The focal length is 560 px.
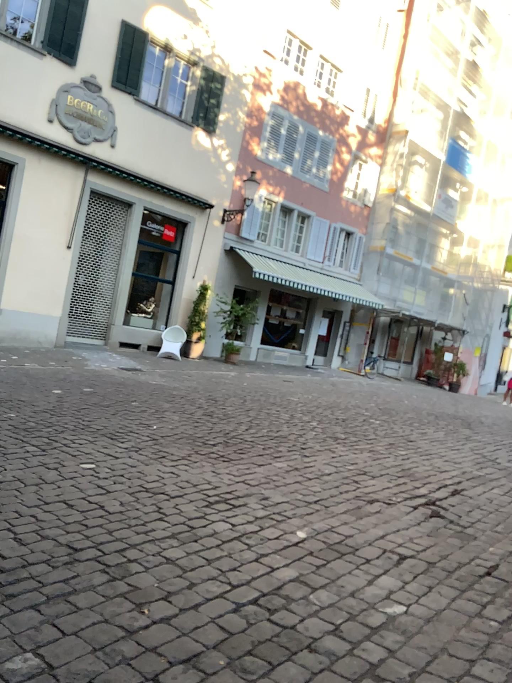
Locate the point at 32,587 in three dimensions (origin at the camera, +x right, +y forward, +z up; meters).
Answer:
(-0.96, 2.42, -1.09)

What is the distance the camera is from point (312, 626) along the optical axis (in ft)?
7.66

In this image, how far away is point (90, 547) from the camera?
2.90m

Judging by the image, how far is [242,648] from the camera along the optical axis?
84.3 inches

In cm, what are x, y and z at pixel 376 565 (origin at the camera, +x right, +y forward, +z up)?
(65, 302, -125)

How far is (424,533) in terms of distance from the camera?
362 centimetres

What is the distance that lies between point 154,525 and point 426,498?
2289 millimetres

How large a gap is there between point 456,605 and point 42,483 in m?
2.71

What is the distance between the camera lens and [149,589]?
251 centimetres

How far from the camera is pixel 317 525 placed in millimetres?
3561

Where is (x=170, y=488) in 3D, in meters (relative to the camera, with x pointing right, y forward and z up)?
(-0.61, 4.04, -1.11)

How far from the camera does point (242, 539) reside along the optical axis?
10.6ft

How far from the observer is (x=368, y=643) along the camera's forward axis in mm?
2256

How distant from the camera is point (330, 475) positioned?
4.87 meters
